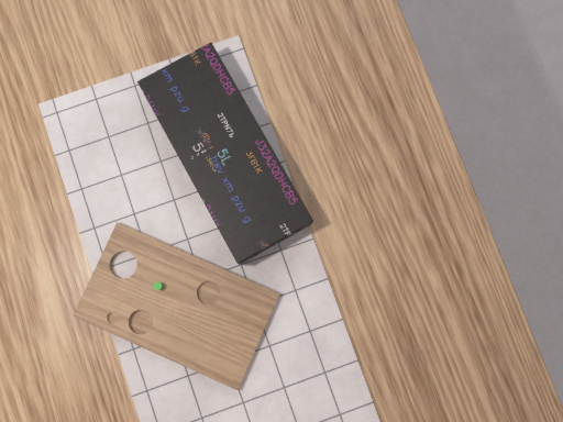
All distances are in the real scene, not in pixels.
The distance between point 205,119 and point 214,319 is 0.222 meters.
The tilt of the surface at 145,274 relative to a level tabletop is 0°.
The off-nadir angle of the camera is 7°.
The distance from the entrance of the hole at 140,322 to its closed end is 0.008 meters.
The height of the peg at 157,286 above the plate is 0.011 meters.
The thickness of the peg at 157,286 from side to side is 0.009 meters.
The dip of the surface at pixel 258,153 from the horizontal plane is 0°.
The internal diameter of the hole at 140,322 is 0.027 meters.
